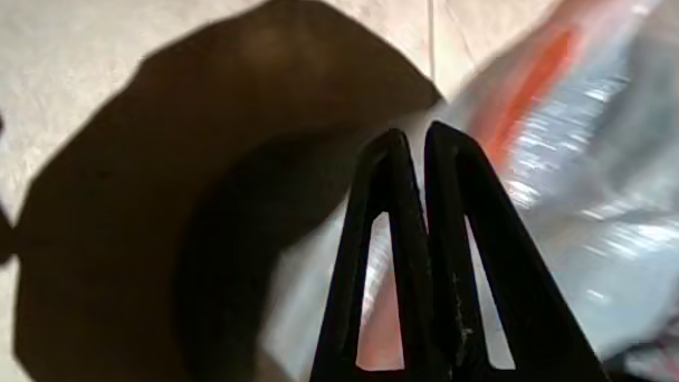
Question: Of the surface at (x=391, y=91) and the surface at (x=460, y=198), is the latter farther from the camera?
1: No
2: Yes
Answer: 1: No

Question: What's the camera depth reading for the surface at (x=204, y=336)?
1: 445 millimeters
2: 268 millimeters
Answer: 1: 445 millimeters

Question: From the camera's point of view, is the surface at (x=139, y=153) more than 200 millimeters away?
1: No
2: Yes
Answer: 2: Yes

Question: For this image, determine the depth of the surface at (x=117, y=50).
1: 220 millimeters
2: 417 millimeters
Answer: 2: 417 millimeters

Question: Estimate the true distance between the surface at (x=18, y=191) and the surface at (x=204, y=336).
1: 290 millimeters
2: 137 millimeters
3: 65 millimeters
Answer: 2: 137 millimeters

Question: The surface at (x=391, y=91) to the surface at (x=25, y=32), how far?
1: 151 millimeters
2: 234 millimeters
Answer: 2: 234 millimeters

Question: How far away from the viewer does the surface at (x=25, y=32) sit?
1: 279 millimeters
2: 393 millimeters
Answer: 2: 393 millimeters

